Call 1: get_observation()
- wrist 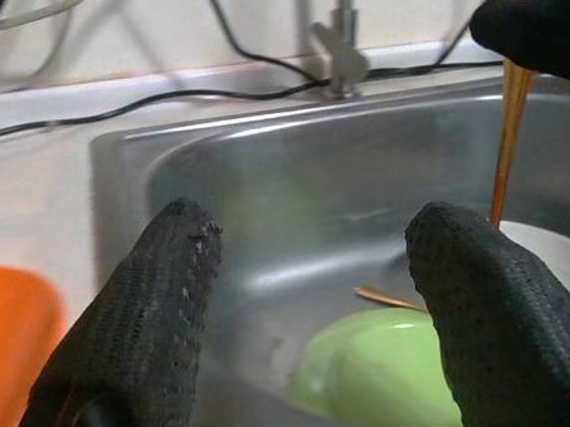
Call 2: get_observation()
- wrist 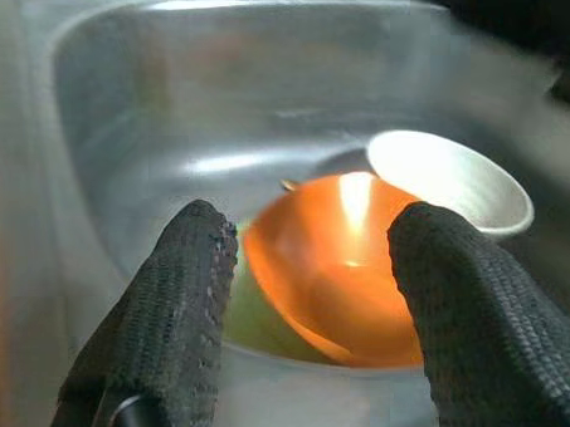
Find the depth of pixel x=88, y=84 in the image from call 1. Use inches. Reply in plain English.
The image puts pixel x=88, y=84 in the image from call 1 at a depth of 20.2 in.
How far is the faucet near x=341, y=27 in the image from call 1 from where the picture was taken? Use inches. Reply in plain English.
The range from the camera to the faucet near x=341, y=27 in the image from call 1 is 20.4 in.
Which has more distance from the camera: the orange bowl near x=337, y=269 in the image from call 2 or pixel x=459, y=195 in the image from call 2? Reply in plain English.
Of pixel x=459, y=195 in the image from call 2 and the orange bowl near x=337, y=269 in the image from call 2, the camera is farther from pixel x=459, y=195 in the image from call 2.
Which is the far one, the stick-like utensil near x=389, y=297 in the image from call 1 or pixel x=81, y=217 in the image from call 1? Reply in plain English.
Of the stick-like utensil near x=389, y=297 in the image from call 1 and pixel x=81, y=217 in the image from call 1, the one sitting further away is the stick-like utensil near x=389, y=297 in the image from call 1.
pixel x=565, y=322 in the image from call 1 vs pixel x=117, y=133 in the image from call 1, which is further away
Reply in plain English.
Of pixel x=565, y=322 in the image from call 1 and pixel x=117, y=133 in the image from call 1, the camera is farther from pixel x=117, y=133 in the image from call 1.
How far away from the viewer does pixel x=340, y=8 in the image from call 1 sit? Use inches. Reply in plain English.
The camera's distance to pixel x=340, y=8 in the image from call 1 comes out to 20.2 in.
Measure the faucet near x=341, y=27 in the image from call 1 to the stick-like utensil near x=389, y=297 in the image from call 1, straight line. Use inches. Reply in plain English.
Taking depth into account, the faucet near x=341, y=27 in the image from call 1 and the stick-like utensil near x=389, y=297 in the image from call 1 are 11.2 in apart.
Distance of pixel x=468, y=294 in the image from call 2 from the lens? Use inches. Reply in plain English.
Pixel x=468, y=294 in the image from call 2 sits 2.9 in from the camera.
